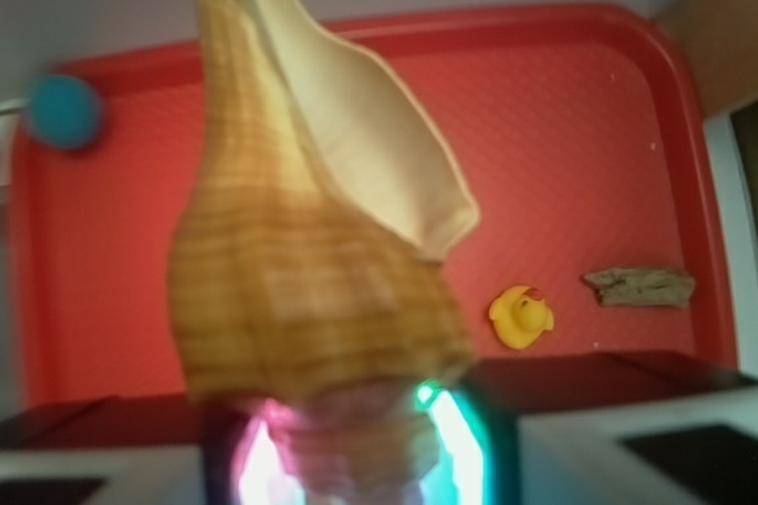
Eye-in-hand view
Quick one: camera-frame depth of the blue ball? It's 22.1 cm away.
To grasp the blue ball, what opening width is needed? 3.8 cm or so.
